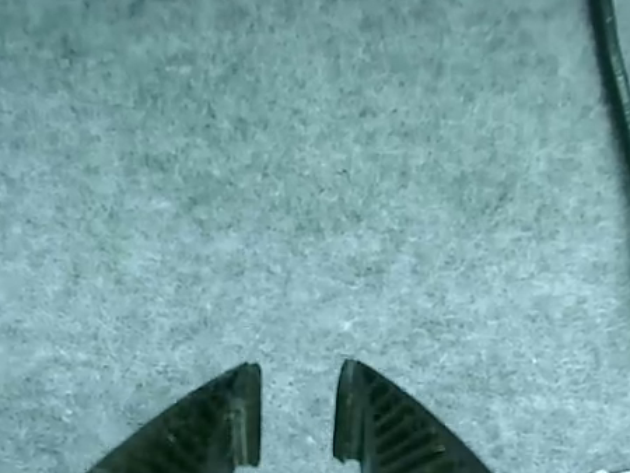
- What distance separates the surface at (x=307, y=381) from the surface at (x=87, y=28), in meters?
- around 0.119m
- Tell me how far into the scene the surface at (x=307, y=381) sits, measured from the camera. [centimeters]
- around 19.3cm
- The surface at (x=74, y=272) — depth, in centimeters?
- around 18.6cm
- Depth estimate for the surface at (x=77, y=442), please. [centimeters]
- around 19.5cm
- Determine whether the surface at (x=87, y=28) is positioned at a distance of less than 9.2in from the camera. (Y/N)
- Y
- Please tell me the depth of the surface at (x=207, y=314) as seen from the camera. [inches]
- around 7.4in
